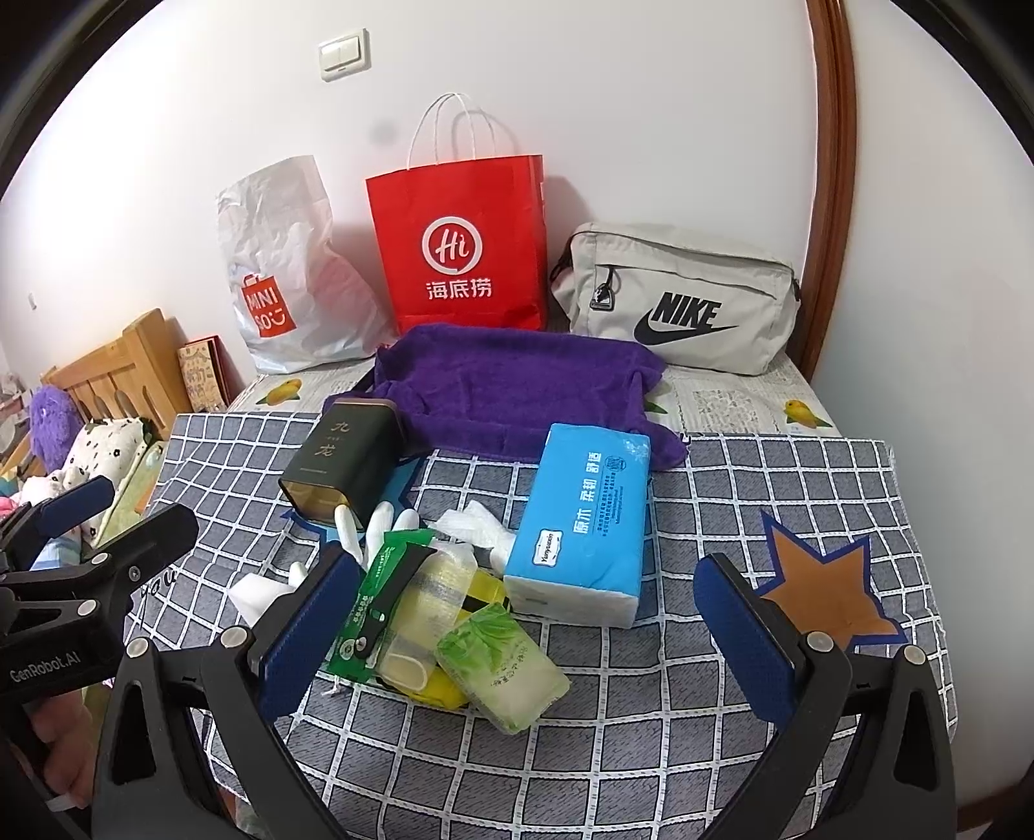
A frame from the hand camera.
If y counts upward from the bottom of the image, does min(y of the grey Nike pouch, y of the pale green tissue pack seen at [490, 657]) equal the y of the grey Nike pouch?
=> no
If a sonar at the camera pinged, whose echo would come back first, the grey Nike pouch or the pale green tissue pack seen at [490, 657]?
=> the pale green tissue pack
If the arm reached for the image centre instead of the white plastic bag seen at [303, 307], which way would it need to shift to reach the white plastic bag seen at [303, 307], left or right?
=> left
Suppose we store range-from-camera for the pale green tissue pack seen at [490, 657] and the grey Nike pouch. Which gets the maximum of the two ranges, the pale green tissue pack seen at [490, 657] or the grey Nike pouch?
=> the grey Nike pouch
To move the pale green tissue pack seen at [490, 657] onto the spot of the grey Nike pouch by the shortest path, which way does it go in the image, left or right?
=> right
